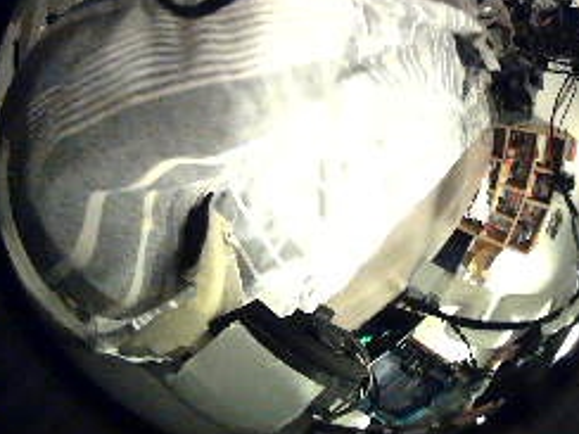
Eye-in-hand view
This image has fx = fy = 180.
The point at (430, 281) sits 456 mm from the camera.
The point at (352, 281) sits 230 mm from the camera.
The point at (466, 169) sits 294 mm from the camera.
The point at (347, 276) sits 140 mm from the camera.
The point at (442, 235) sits 373 mm from the camera.
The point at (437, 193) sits 246 mm from the camera.
